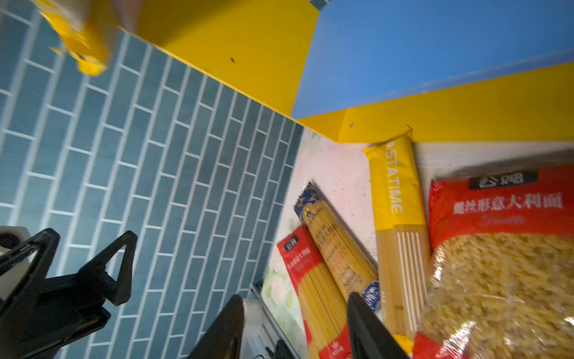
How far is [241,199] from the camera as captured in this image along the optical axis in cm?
61.6

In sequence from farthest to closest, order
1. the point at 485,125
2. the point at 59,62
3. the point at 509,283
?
the point at 59,62 → the point at 485,125 → the point at 509,283

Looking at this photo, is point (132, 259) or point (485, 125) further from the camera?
point (485, 125)

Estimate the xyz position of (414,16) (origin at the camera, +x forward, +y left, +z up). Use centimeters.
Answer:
(21.7, -13.1, 17.1)

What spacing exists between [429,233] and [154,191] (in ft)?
1.867

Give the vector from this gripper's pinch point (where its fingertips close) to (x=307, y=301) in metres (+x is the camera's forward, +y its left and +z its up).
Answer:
(0.288, -0.032, -0.152)

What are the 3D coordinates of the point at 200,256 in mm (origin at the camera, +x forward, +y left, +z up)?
(573, 259, -184)

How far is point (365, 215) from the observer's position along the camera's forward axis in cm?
37.8

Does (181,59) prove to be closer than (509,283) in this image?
No

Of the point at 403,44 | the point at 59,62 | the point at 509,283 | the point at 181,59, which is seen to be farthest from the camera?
the point at 59,62

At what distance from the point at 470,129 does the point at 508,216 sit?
5.26 inches

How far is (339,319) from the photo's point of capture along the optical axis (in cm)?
33.8

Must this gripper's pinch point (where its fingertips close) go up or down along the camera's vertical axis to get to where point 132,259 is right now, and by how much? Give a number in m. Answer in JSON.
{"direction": "down", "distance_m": 0.026}

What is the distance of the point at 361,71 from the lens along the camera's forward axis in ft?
0.866

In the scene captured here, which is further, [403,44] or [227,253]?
[227,253]

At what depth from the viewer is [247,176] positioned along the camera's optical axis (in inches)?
24.28

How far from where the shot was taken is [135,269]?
0.496 meters

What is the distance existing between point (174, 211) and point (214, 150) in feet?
0.590

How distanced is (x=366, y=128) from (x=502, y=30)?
25.8 cm

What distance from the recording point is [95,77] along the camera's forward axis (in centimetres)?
42.2

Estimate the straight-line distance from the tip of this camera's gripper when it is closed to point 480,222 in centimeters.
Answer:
21.6

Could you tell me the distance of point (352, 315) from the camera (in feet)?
0.272

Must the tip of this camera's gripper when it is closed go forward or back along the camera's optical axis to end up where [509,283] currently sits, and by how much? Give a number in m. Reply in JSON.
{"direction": "forward", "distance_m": 0.078}

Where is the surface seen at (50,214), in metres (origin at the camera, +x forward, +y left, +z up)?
(0.409, 0.487, -0.051)

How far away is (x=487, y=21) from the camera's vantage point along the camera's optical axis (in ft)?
0.528

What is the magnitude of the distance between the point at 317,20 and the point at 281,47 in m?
0.100

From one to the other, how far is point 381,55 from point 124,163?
542 mm
